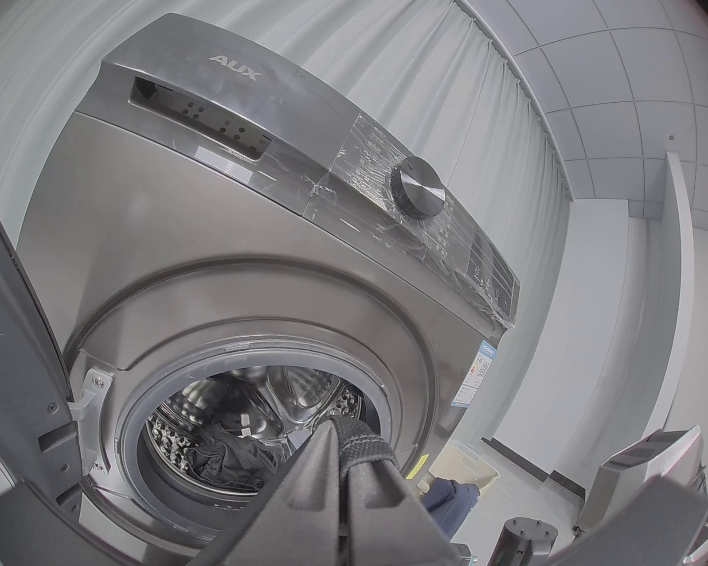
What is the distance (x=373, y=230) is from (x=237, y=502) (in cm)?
43.0

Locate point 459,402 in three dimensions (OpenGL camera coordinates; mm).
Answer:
(167, -183, -315)

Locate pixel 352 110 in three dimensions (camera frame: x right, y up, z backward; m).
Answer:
(0.001, 0.152, -0.177)

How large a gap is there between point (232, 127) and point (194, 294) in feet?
0.410

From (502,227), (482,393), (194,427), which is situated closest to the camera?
(194,427)

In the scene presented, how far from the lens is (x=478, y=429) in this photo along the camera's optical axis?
164.4cm

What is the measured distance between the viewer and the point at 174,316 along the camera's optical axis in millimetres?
143

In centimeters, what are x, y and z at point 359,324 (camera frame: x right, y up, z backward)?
(0.5, -4.0, -21.9)

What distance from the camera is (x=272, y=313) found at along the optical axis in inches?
7.09

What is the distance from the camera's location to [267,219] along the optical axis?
15.6 cm

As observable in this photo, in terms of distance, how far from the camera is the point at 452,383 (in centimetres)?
29.4

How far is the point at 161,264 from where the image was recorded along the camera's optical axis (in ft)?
0.422

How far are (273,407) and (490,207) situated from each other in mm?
1354

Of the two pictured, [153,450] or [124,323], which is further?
[153,450]

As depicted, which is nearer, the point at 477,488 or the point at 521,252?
the point at 477,488

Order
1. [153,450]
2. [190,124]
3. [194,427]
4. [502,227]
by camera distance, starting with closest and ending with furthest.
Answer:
[190,124] → [153,450] → [194,427] → [502,227]

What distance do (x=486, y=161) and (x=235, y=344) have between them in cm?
143.0

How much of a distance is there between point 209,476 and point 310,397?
1.040 ft

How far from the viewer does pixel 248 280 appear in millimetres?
166

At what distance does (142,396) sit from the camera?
0.417 ft

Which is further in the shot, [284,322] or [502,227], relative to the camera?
[502,227]

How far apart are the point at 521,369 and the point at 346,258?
2437mm

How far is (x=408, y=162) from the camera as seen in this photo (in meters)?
0.194
